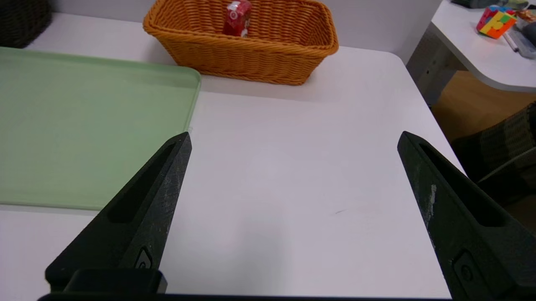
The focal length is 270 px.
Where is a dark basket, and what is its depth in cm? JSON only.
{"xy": [25, 14], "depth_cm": 44.5}
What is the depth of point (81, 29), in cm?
50.5
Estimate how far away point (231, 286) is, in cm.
25.5
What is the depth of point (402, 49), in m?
0.601
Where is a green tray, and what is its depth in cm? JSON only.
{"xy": [94, 110], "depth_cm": 37.5}
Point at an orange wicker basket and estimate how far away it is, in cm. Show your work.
Position in the image: (276, 57)
Endpoints: (161, 42), (337, 42)
Size in the image = 337 - 161 = 176 px
Physical size ≈ 26.5 cm
Distance from the camera = focal length · physical size / size in the image = 270 · 26.5 / 176 = 40.7 cm
